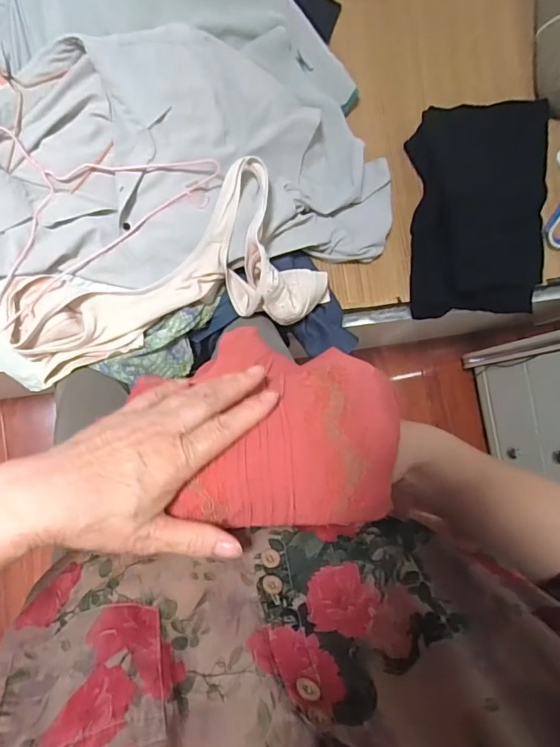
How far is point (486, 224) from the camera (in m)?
0.74
